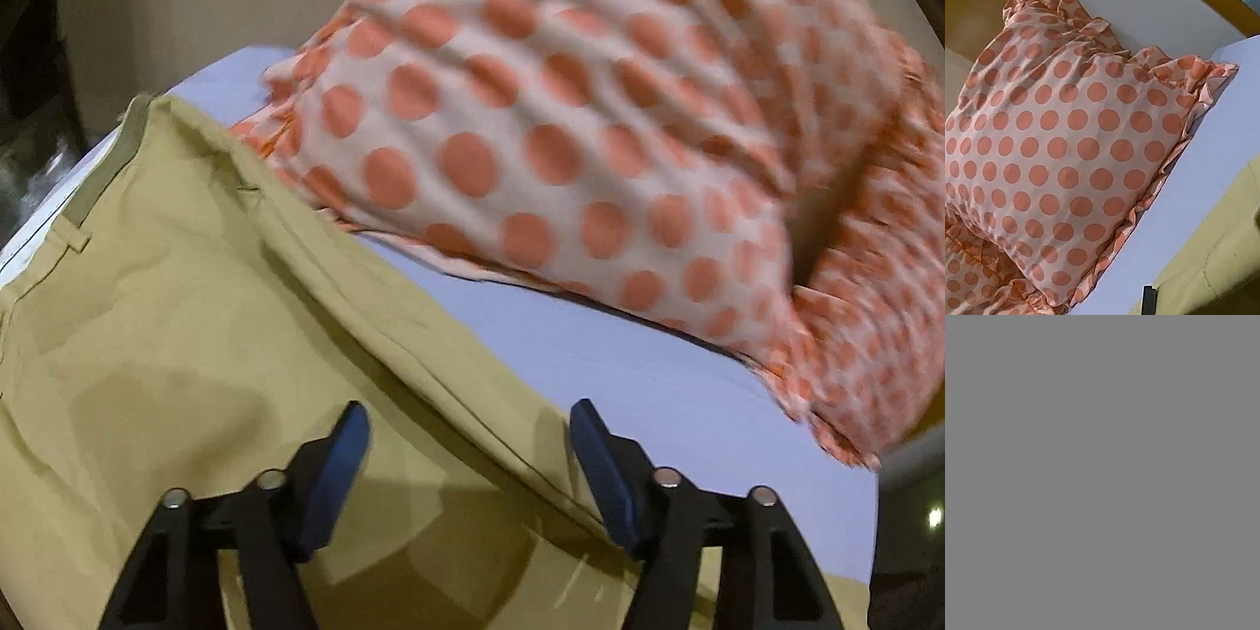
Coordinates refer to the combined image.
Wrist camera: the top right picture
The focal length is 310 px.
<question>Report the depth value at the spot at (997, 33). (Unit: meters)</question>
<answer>0.559</answer>
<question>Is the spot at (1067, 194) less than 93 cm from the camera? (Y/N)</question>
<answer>Y.</answer>
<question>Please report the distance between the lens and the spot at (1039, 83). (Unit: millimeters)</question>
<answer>440</answer>
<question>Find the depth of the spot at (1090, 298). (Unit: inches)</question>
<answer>15.5</answer>
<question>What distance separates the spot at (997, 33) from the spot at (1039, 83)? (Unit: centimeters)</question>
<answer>21.8</answer>
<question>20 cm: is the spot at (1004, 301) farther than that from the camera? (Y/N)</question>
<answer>Y.</answer>
